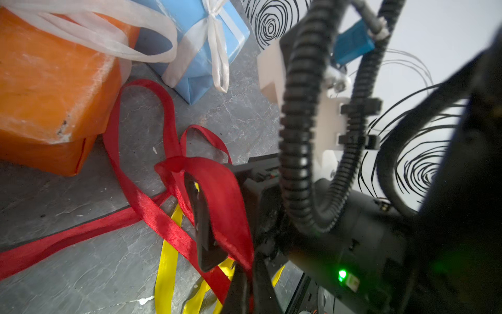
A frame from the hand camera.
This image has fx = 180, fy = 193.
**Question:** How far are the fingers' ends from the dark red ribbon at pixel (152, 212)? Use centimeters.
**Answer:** About 14.5 centimeters

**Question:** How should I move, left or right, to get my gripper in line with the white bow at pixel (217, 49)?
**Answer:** Left

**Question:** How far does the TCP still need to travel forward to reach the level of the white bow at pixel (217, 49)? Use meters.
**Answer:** About 0.176 meters

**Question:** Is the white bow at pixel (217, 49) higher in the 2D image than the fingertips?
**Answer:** Yes

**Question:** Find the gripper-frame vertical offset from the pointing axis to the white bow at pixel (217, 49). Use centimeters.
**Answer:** 10.3 centimeters up

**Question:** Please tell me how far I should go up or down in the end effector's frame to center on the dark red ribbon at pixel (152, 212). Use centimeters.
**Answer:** 4.9 centimeters down

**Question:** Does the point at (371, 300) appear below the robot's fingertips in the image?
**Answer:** Yes

